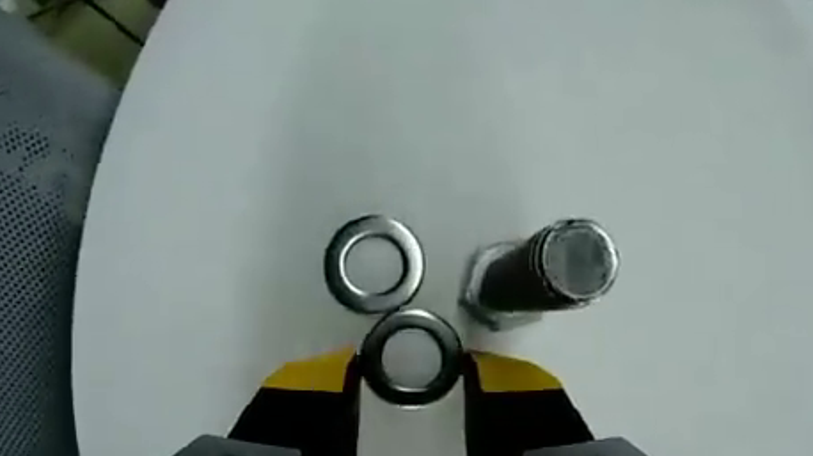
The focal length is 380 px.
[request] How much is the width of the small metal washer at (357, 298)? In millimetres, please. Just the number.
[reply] 36
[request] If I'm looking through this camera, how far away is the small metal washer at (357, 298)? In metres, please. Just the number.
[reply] 0.132
